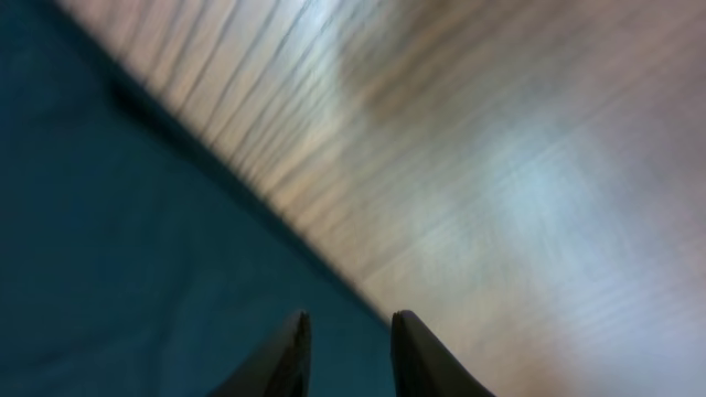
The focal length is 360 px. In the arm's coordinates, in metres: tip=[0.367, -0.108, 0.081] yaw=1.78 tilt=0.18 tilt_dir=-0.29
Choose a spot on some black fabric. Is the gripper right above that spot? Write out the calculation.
Black fabric: pixel (158, 271)
Going straight down, the gripper lands at: (366, 174)
Offset right in the picture ~ -0.126 m
Offset up in the picture ~ -0.077 m
Picture right, in the arm's axes = (cos(yaw), sin(yaw)) = (cos(1.78), sin(1.78)) = (-0.208, 0.978)
Picture up, in the arm's axes = (-sin(yaw), cos(yaw)) = (-0.978, -0.208)
Move = offset right * picture right + offset up * picture up = -0.126 * (-0.208, 0.978) + (-0.077) * (-0.978, -0.208) = (0.102, -0.107) m
Target = tip + move = (0.367, -0.108) + (0.102, -0.107) = (0.469, -0.215) m
Distance to move = sqrt(0.102**2 + (-0.107)**2) = 0.148 m
Lined up (within 0.02 m)? 0.148 >= 0.02, so no
